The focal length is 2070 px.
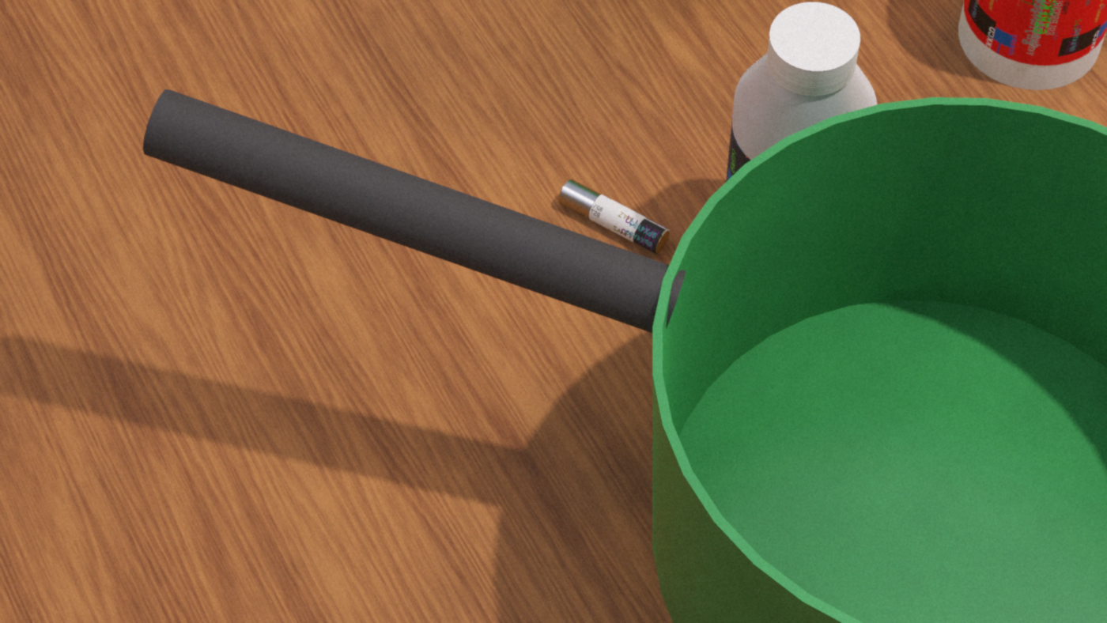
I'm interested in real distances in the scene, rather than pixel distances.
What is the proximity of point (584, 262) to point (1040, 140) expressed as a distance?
16.3 centimetres

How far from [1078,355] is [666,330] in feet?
0.63

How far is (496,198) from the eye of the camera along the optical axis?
798mm

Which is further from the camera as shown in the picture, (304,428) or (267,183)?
(304,428)

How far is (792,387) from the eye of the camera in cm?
74.5

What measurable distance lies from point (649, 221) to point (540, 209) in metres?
0.04

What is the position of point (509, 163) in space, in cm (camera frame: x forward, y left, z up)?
(80.7, 1.7, 5.8)

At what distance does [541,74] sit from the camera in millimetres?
831

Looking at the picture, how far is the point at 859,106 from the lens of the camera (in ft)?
2.31

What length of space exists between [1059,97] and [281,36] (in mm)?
314

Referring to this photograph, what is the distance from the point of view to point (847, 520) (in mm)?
715

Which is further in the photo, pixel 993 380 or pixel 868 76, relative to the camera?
pixel 868 76

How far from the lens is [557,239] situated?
2.094 feet

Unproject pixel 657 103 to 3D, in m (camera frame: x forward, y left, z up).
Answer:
(0.822, -0.041, 0.083)

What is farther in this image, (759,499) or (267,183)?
(759,499)

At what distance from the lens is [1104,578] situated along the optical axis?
2.302 ft

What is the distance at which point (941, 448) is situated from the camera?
2.395 ft
